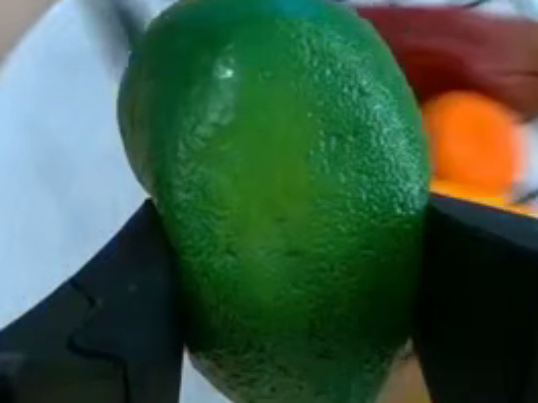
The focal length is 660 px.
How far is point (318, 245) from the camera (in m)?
0.086
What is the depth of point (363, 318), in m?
0.089
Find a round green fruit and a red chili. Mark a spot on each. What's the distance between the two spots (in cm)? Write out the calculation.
Round green fruit: at (282, 200), depth ~ 8.6 cm
Red chili: at (465, 47), depth ~ 25.8 cm
Offset across the image ~ 9.5 cm
Depth offset = 25.8 - 8.6 = 17.2 cm
Distance = sqrt(offset across the image**2 + depth offset**2) = sqrt(9.5**2 + 17.2**2) = 19.6 cm
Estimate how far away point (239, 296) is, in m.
0.087
